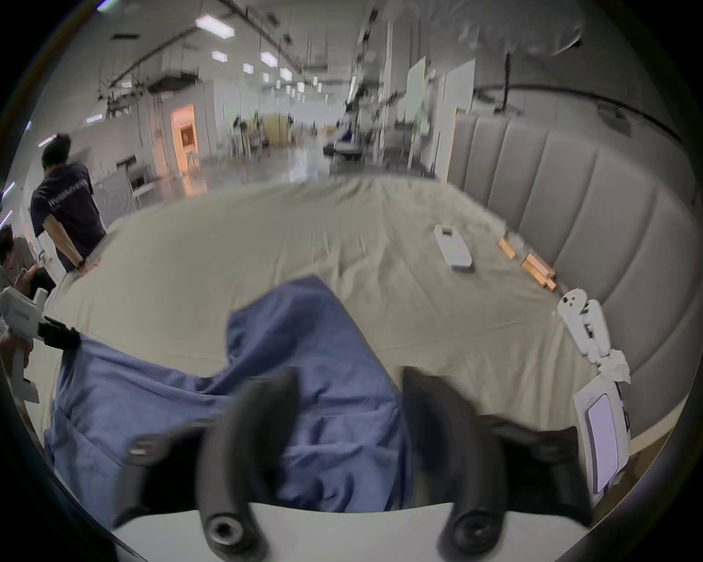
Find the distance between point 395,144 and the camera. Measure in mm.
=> around 4177 millimetres
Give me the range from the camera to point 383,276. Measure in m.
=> around 0.327 metres
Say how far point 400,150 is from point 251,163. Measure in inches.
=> around 138.6 inches
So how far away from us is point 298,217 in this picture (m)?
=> around 0.488 metres
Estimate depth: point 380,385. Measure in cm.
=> around 19.4 centimetres
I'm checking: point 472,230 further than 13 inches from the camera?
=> yes
